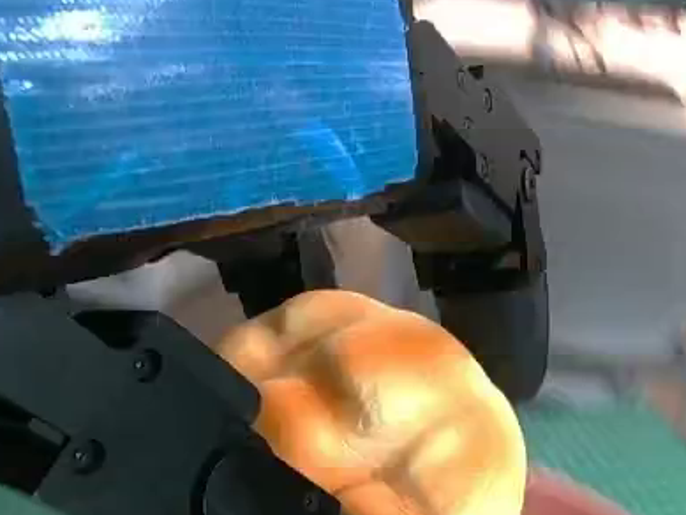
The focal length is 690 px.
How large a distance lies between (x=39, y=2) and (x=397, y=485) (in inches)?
3.86

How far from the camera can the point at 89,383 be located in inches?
3.08

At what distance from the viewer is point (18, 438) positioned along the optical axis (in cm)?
7.9

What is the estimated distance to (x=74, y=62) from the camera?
0.197 ft

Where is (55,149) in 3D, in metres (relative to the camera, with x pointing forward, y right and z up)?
(0.059, -0.023, 0.009)

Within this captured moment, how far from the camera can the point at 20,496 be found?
336mm

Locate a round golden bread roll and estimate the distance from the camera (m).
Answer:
(374, 459), 0.127 m

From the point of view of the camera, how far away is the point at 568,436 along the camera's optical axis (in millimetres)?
393

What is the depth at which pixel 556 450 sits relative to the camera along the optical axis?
38.1cm

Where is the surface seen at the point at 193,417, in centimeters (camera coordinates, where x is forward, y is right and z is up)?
(8.8, -1.9, -2.0)

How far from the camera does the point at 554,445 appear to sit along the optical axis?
0.384 metres

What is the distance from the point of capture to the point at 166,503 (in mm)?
85
